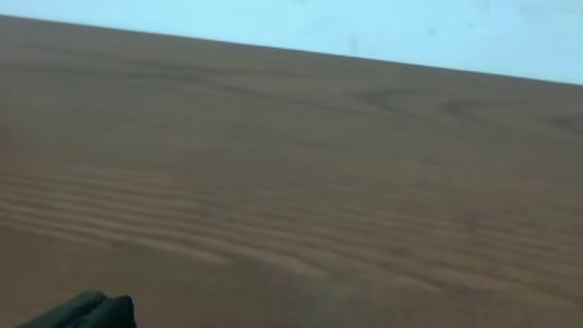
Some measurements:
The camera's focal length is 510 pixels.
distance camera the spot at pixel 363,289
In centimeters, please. About 31 cm
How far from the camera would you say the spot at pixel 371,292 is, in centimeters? About 31 cm
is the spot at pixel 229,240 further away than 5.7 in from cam Yep
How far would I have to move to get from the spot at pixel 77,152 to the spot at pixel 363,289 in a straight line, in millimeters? About 259 mm
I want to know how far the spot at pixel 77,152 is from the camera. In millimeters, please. About 435 mm
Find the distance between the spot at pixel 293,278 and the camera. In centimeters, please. About 32 cm
